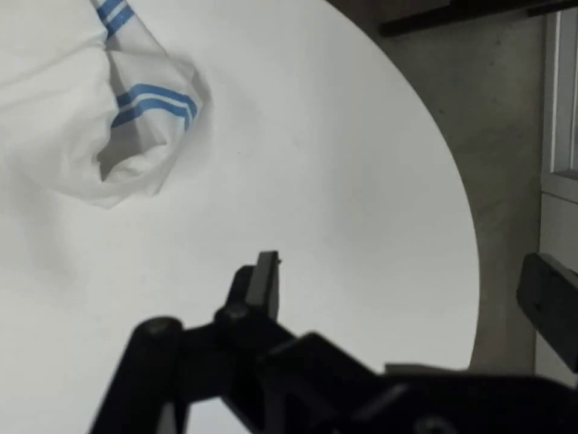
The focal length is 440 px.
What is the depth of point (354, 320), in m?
0.541
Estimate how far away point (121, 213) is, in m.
0.460
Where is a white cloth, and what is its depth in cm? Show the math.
Position in the image: (85, 104)
Endpoints: (12, 166), (146, 29)
Size in pixels = √((146 − 12)² + (166 − 29)²) = 192 px
True size ≈ 18.8 cm
Distance = focal length × true size / size in pixels = 440 × 18.8 / 192 = 43.1 cm
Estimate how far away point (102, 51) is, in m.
0.394
